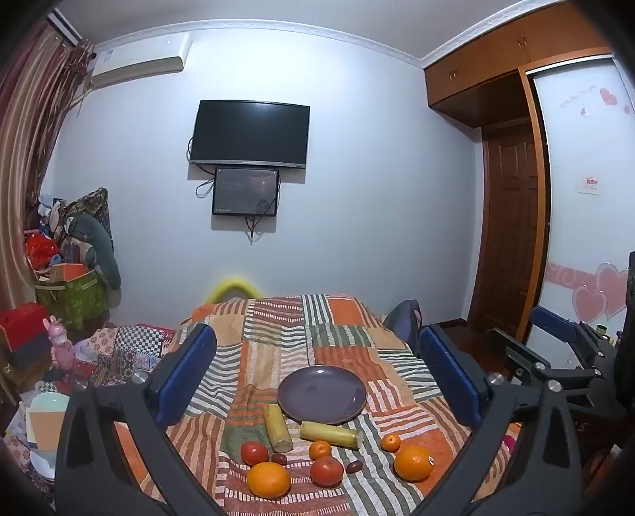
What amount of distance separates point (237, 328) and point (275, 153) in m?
1.072

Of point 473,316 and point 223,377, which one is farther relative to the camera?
point 473,316

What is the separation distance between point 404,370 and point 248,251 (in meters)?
1.183

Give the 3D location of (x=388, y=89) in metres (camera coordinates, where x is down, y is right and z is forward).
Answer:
(-1.315, 0.551, 1.545)

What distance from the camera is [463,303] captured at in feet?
6.945

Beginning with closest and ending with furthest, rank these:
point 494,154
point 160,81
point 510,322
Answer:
point 160,81 < point 510,322 < point 494,154

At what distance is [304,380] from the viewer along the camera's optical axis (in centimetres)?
51.9

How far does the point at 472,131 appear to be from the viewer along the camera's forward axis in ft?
6.015

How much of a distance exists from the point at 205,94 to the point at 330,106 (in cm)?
86.3

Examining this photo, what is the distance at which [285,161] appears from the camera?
54.66 inches

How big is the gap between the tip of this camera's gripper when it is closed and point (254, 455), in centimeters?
32.8

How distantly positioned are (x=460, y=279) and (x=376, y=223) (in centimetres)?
110.2

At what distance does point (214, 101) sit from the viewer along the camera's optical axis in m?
1.195

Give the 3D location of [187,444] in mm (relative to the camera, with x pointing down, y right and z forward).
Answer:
(322, -225, 278)

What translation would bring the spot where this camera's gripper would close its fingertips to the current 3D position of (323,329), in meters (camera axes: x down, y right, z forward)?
(0.204, 0.017, 0.640)

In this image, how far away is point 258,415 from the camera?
0.400m

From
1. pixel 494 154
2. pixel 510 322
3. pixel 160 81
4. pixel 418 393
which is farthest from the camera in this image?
pixel 494 154

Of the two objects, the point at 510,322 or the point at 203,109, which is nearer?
the point at 203,109

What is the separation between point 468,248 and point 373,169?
1.232 metres

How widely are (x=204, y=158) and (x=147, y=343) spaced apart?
105.2cm

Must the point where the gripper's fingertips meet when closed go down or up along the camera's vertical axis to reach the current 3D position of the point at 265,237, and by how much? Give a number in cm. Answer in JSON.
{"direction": "up", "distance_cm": 15.1}

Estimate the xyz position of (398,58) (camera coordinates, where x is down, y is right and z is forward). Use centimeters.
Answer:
(-170.9, 69.1, 151.7)

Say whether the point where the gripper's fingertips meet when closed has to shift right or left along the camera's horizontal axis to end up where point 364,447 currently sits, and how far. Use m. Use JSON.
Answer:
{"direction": "right", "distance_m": 0.079}

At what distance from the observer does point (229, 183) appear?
1.317 m

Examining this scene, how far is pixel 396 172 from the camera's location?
1.672 metres

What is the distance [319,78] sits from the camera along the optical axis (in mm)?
1403
